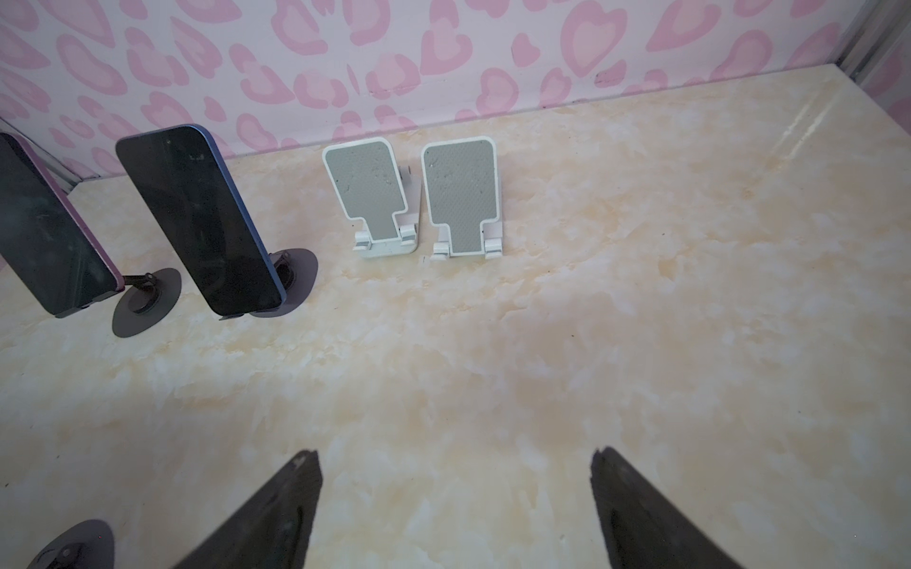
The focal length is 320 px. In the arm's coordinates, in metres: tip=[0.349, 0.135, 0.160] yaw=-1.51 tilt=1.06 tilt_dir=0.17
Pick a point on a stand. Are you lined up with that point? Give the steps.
Stand: pixel (147, 303)
Spot straight below the gripper: (494, 492)
Offset right in the image ≈ -0.380 m
Offset up in the image ≈ 0.179 m
Image right, in the arm's axes = (cos(yaw), sin(yaw)) = (cos(-1.51), sin(-1.51)) = (0.061, -0.998)
Image up, in the arm's axes = (-sin(yaw), cos(yaw)) = (0.998, 0.061)
Move = offset right · image right + offset up · image up = -0.380 · (0.061, -0.998) + 0.179 · (0.998, 0.061) = (0.155, 0.390) m
Goal = tip + move = (0.349, 0.135) + (0.155, 0.390) = (0.504, 0.525) m
Length of the move = √(0.155² + 0.390²) = 0.420 m
Lined up (within 0.02 m)? 0.420 ≥ 0.02, so no
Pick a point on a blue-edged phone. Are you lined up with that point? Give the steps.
Blue-edged phone: pixel (172, 160)
Spot straight below the gripper: (494, 492)
Offset right in the image ≈ -0.207 m
Offset up in the image ≈ 0.193 m
Image right, in the arm's axes = (cos(yaw), sin(yaw)) = (cos(-1.51), sin(-1.51)) = (0.061, -0.998)
Image up, in the arm's axes = (-sin(yaw), cos(yaw)) = (0.998, 0.061)
Move = offset right · image right + offset up · image up = -0.207 · (0.061, -0.998) + 0.193 · (0.998, 0.061) = (0.180, 0.218) m
Goal = tip + move = (0.349, 0.135) + (0.180, 0.218) = (0.529, 0.353) m
Length of the move = √(0.180² + 0.218²) = 0.283 m
Lined up (within 0.02 m)? 0.283 ≥ 0.02, so no
